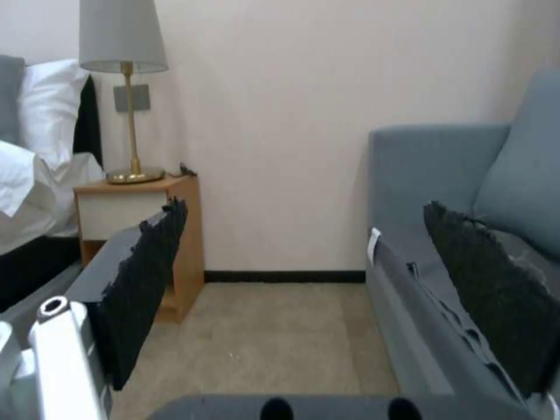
Input: Quick one: depth of pixel (277, 25)?
Output: 128.6 centimetres
Input: depth check: pixel (160, 230) vs pixel (243, 383), which is farther
Output: pixel (243, 383)
Input: Is the distance from the camera to pixel (426, 282) greater than the distance to pixel (345, 128)?
Output: no
Input: Can you tell how far pixel (516, 291) is from the camera?
Output: 8.0 centimetres
Input: From the camera, how far is pixel (128, 132)?
Output: 141.0 centimetres
Input: If you measured straight from pixel (426, 282) to pixel (128, 132) with a ruler, what would you get?
Output: 139.8 centimetres
